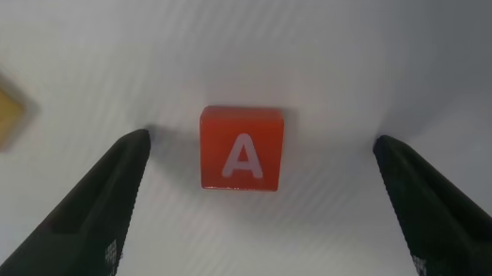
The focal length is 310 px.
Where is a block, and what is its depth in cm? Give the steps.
Pixel: (241, 130)
Edges: (239, 189), (242, 107)
Span in pixels = sqrt((242 - 239)^2 + (189 - 107)^2) = 82 px
Real span ≈ 3.2 cm
Depth = focal length * real span / span in pixels = 310 * 3.2 / 82 = 12.1 cm
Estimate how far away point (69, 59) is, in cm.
11.7
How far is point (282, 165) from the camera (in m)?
0.133
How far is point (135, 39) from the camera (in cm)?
11.3
